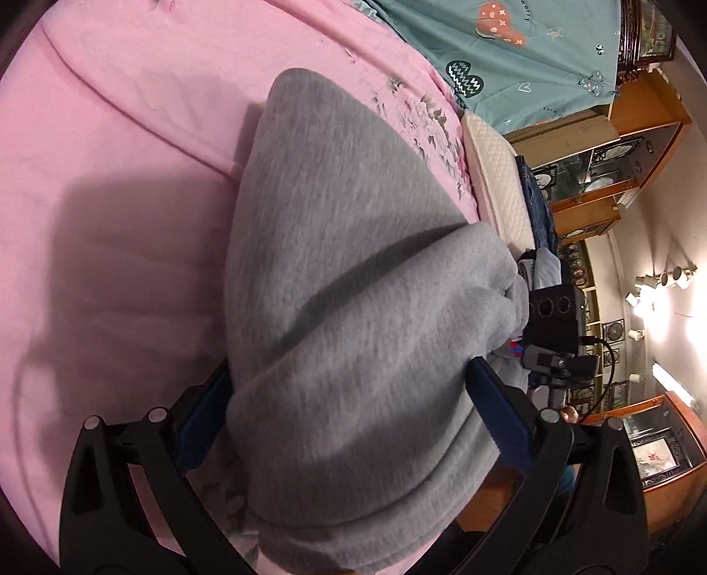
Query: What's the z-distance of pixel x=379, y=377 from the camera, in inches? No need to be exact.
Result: The camera is 3 in from pixel x=379, y=377.
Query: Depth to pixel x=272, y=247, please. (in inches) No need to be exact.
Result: Roughly 4 in from the viewpoint.
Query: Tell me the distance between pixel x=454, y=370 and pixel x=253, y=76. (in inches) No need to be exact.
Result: ~8 in
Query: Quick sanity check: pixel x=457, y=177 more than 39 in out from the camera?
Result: no
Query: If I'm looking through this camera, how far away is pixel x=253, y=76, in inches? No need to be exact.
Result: 6 in from the camera.
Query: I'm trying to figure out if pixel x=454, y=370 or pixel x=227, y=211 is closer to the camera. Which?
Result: Pixel x=454, y=370.
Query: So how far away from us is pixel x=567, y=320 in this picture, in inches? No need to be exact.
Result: 9 in or so.
